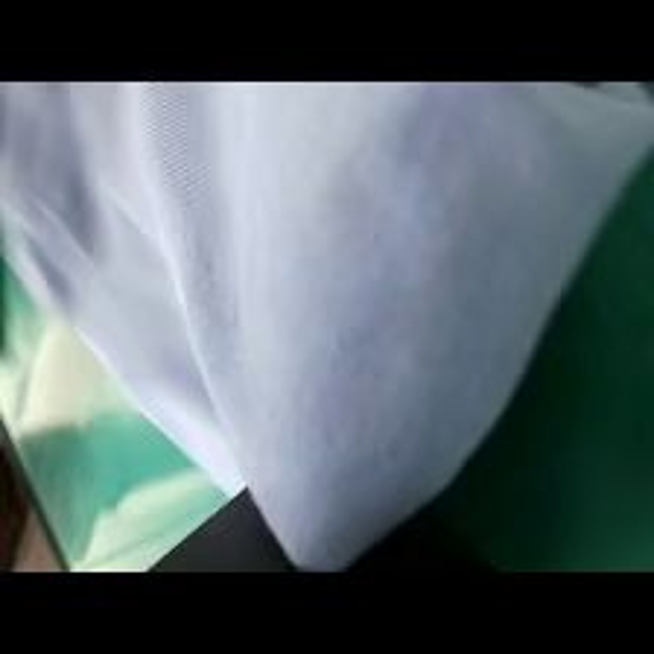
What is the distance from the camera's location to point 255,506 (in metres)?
0.13

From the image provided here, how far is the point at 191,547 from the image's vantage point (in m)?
0.11

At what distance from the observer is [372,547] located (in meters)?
0.11

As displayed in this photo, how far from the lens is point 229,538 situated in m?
0.11
